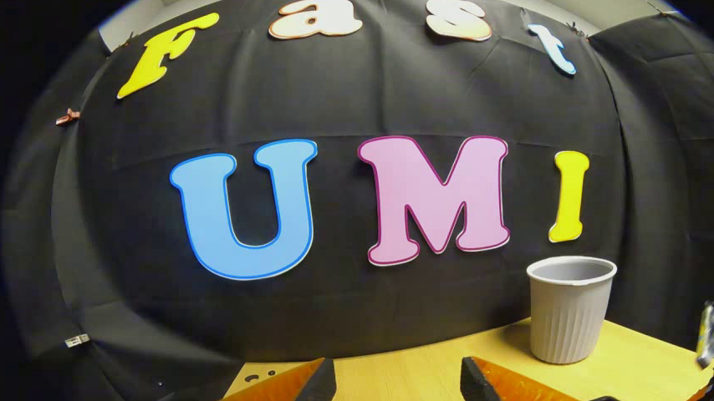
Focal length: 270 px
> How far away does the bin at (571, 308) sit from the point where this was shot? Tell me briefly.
About 34.9 cm from the camera.
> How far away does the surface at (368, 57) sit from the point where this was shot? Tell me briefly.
About 49.8 cm from the camera.
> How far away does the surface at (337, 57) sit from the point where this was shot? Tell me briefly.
About 49.3 cm from the camera.
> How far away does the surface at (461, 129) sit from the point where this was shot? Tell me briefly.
About 51.4 cm from the camera.
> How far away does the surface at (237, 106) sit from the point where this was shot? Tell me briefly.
About 47.5 cm from the camera.
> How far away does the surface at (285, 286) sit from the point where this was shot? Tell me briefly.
About 49.4 cm from the camera.
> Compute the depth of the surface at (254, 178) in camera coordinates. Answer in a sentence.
It's roughly 47.8 cm from the lens.
